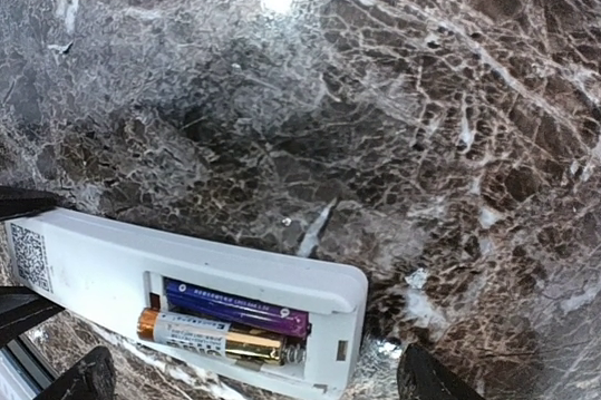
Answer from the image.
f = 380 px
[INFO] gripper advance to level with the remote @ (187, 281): 0.017 m
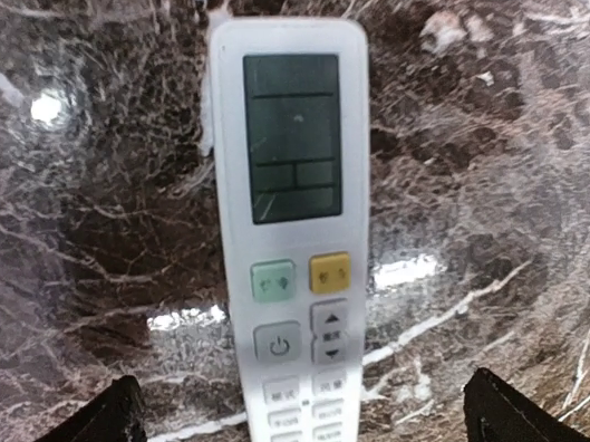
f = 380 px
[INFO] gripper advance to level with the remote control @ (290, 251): 0.013 m
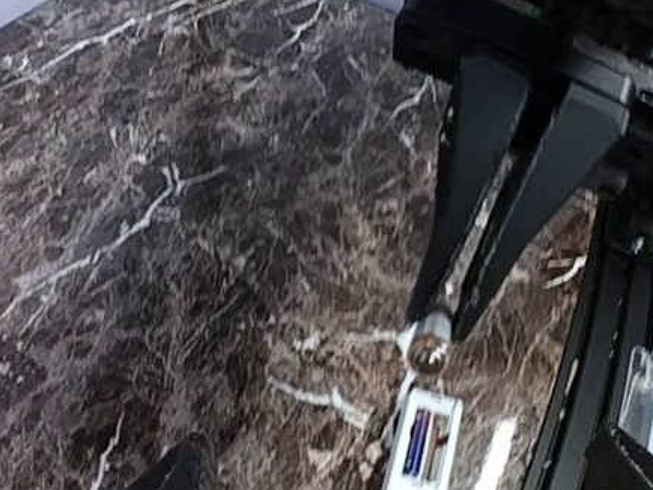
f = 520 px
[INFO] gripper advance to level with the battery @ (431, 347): 0.043 m
